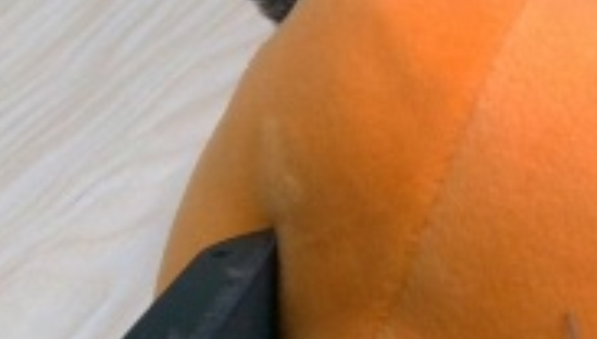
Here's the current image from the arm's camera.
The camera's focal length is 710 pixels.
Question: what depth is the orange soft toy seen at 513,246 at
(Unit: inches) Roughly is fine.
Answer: 3 inches

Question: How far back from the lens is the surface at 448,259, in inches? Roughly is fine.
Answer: 3 inches

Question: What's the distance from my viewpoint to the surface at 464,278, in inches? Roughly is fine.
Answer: 3 inches

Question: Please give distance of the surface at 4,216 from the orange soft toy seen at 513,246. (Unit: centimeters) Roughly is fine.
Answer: 19 centimeters

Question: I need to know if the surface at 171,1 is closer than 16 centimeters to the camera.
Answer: No

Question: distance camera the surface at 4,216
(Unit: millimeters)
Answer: 232 millimeters

